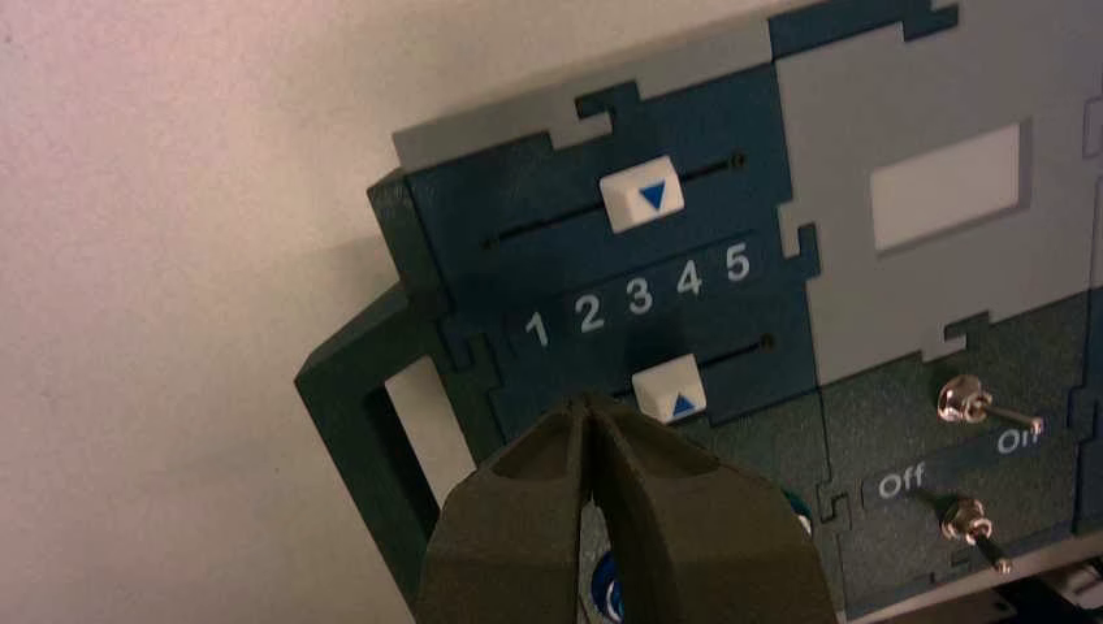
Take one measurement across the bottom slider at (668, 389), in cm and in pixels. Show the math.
Real size: about 1.6 cm
Endpoints: (660, 364), (679, 418)
Size in pixels = sqrt((679 - 660)^2 + (418 - 364)^2) = 57 px
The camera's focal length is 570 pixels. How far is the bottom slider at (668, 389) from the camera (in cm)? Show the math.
Distance from the camera = focal length * real size / size in pixels = 570 * 1.6 / 57 = 16.0 cm
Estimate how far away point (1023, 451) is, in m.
0.203
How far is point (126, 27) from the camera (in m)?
0.191
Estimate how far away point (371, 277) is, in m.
0.230
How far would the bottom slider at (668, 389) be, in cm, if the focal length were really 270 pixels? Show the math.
Distance from the camera = focal length * real size / size in pixels = 270 * 1.6 / 57 = 7.6 cm
